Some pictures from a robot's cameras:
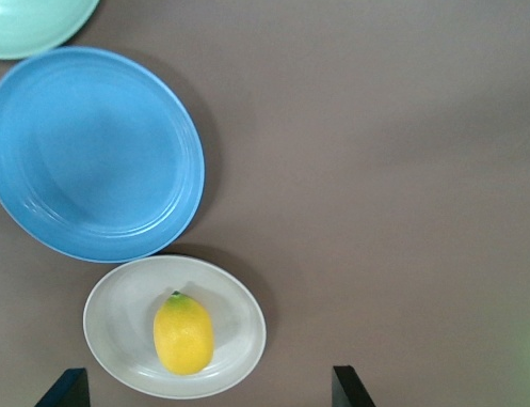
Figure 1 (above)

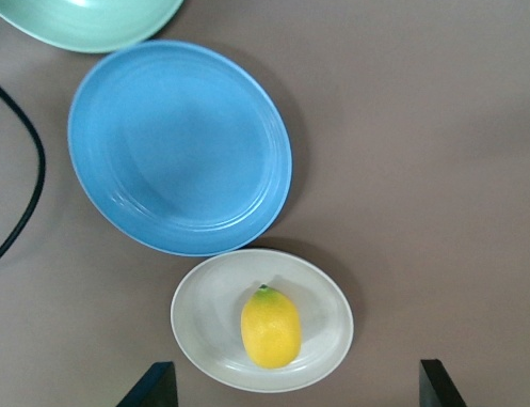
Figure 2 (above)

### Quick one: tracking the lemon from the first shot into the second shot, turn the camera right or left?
right

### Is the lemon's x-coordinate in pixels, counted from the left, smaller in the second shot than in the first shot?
no

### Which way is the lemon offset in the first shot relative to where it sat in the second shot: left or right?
left

